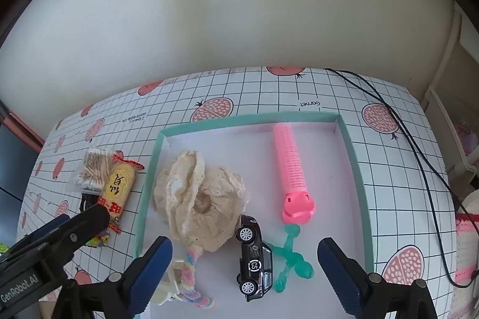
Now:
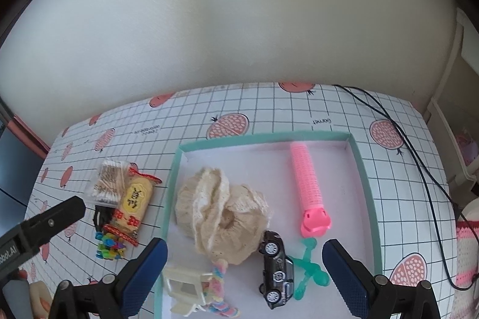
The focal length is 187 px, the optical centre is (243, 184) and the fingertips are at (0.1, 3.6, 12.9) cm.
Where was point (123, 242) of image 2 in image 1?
[106, 229]
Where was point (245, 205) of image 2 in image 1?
[221, 188]
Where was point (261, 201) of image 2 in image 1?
[237, 183]
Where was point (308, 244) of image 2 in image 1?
[290, 231]
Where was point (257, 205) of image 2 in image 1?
[233, 187]
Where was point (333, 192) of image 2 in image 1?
[319, 175]
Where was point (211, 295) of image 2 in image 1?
[182, 283]
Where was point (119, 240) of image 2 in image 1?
[103, 227]
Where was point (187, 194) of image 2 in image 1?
[165, 178]
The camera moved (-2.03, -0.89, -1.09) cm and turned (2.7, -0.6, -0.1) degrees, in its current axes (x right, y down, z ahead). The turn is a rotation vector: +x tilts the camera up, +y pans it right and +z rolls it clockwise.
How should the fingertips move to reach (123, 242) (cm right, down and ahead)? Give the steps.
Same point in image 1: (106, 229)
Lens distortion: too large to triangulate
Estimated depth: about 22.1 cm
Right of the camera: about -17.4 cm
Down from the camera: about 8.5 cm
From the fingertips = (right, down, depth) - fingertips = (-17.4, 8.5, 22.1) - (0.1, 3.6, 12.9) = (-17.5, 4.9, 9.2) cm
Is that point where the fingertips would close? no
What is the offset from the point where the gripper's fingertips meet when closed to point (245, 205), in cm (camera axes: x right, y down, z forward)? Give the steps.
Same point in image 1: (221, 188)
Lens distortion: small
With the camera's turn undone = (221, 188) rotated by (-2.7, 0.6, 0.1) degrees = (223, 197)
Shift in x = 223 - 245 = -22 px
Pixels from centre = 223 - 243 = -20 px
Depth = (focal length * move right - pixels from centre * move ahead) / shift = (187 * (-2.03) - (-20) * (-1.09)) / (-22) = (-379.61 - 21.8) / (-22) = -401.41 / (-22) = 18.2 cm
Right of the camera = (x - centre x) * depth / focal length = (245 - 243) * 18.2 / 187 = 0.2 cm
Down from the camera = (y - centre y) * depth / focal length = (205 - 184) * 18.2 / 187 = 2.0 cm
From the fingertips = (right, down, depth) - fingertips = (0.2, 2.0, 18.2) - (0.1, 3.6, 12.9) = (0.1, -1.6, 5.3) cm
Is that point where the fingertips would close? no
